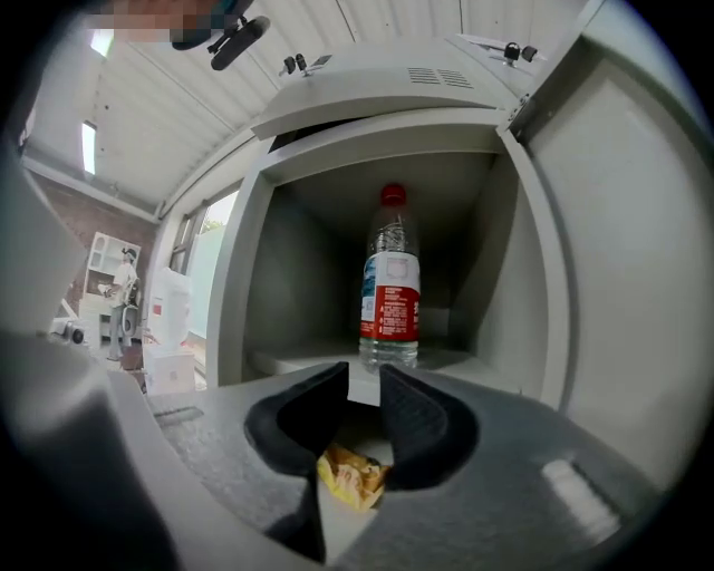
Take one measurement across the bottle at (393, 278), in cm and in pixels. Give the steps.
Physical size ≈ 5.8 cm
Edge pixels: (364, 278), (419, 279)
Size in pixels = sqrt((419 - 364)^2 + (279 - 278)^2) = 55 px
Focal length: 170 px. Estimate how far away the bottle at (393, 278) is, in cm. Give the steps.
Depth = focal length * physical size / size in pixels = 170 * 5.8 / 55 = 17.9 cm
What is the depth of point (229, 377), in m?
0.13
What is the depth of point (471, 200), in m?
0.22
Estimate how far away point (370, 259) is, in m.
0.18
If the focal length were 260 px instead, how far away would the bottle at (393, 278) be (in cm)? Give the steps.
Depth = focal length * physical size / size in pixels = 260 * 5.8 / 55 = 27.4 cm
